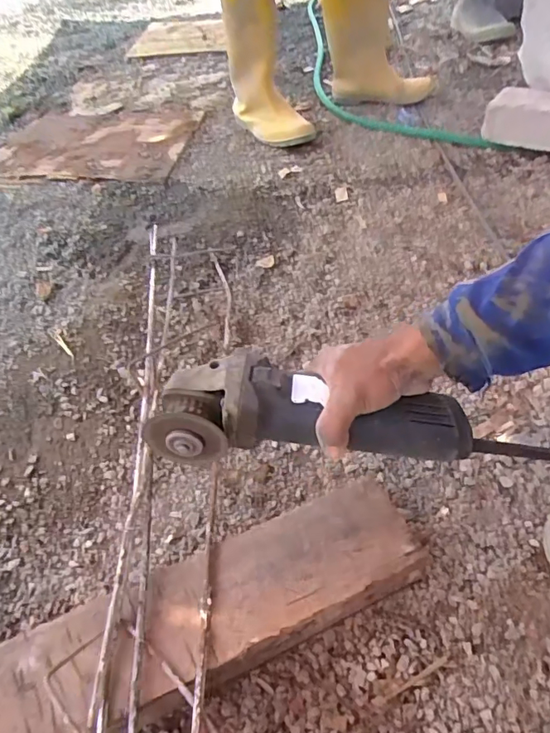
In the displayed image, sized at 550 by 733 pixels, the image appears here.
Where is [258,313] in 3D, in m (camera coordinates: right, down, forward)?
(-0.025, -0.081, 0.781)

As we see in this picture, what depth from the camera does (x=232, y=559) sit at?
0.460 metres

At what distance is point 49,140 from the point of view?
116.9 cm

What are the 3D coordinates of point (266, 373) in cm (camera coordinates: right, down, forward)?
(-0.7, 0.6, 42.4)

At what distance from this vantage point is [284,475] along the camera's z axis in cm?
58.5

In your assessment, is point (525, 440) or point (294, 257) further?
point (294, 257)

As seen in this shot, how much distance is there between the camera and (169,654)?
0.403 m

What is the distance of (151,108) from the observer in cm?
132.6

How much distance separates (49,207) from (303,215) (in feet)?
1.661

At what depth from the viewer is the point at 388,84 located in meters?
1.354

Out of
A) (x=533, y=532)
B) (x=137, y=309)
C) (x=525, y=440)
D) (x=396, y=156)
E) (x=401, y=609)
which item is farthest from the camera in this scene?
(x=396, y=156)

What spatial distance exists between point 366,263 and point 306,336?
0.208 m

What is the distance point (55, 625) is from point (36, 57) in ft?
5.801

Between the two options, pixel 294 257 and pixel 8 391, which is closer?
pixel 8 391

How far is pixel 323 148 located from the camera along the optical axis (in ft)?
3.832

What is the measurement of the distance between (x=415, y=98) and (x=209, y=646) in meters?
1.391

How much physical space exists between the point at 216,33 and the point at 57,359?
1448mm

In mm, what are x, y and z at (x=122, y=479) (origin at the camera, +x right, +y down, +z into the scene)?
(-177, 131, 583)

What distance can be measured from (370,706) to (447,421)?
243 millimetres

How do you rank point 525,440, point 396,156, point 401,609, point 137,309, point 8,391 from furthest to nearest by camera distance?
point 396,156, point 137,309, point 8,391, point 525,440, point 401,609

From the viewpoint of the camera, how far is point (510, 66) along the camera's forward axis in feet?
4.824

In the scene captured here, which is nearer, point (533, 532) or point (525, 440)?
point (533, 532)

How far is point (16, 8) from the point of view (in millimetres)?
1969
